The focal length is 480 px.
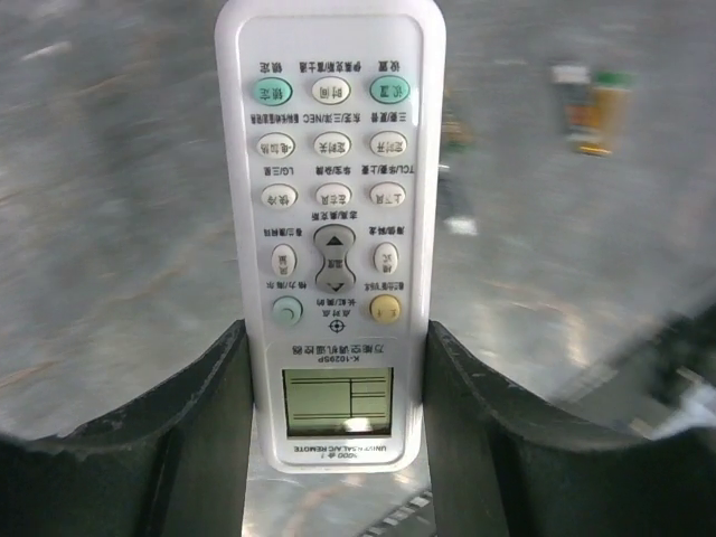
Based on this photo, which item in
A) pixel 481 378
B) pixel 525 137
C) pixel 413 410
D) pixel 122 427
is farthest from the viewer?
pixel 525 137

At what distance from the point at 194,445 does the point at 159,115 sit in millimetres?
134

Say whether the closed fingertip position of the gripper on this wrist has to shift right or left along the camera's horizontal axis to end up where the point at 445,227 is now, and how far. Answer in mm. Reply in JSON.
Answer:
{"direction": "right", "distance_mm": 49}

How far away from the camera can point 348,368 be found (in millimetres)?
125

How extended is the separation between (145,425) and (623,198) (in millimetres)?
309

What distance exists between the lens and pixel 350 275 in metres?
0.115

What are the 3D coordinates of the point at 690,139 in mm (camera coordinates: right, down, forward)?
(213, -83, 312)

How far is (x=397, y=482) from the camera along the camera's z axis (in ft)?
0.960

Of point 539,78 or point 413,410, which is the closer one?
point 413,410

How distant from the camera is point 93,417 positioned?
0.193 meters

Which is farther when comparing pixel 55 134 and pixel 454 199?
pixel 454 199

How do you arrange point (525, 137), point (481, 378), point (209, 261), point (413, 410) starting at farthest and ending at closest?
point (525, 137)
point (209, 261)
point (413, 410)
point (481, 378)

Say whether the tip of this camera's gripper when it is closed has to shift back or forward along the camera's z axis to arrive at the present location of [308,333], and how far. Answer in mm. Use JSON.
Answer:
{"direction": "back", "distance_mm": 28}

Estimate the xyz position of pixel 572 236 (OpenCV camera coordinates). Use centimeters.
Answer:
(12.8, -1.9, 29.1)

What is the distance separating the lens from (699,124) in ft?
1.023

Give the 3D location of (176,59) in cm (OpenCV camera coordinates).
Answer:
(-6.3, -7.3, 16.6)

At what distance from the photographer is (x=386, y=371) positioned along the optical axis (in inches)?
4.96

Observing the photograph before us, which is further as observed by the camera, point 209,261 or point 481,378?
point 209,261

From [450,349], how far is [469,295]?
15.9 centimetres

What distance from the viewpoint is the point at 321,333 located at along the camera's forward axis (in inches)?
4.76

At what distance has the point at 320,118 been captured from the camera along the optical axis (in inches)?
3.98

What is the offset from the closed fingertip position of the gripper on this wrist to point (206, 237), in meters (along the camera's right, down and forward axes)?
(-0.055, -0.031, 0.042)

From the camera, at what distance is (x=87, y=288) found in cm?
17.6

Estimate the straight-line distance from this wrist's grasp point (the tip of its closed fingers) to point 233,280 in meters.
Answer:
0.072

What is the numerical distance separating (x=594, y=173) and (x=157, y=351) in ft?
0.826
